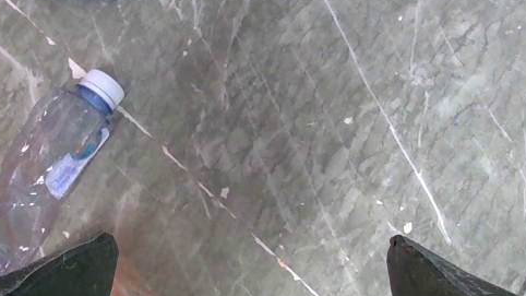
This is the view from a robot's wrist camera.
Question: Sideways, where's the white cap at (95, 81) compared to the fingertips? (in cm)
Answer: Roughly 12.5 cm left.

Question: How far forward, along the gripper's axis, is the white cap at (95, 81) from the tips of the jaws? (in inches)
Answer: Something like 7.9 in.

